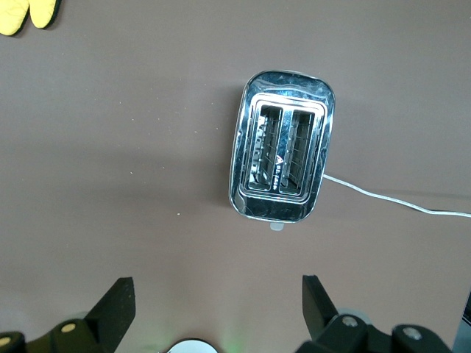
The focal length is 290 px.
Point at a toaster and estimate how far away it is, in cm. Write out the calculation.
Pixel: (282, 156)
Edges: (269, 220), (292, 71)
Size in the image = sqrt((292 - 269)^2 + (220 - 71)^2) = 151 px
Real size ≈ 24.2 cm
Depth = focal length * real size / size in the image = 290 * 24.2 / 151 = 46.5 cm
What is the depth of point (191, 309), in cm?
70.8
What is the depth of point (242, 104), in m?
0.444
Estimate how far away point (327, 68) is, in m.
0.602
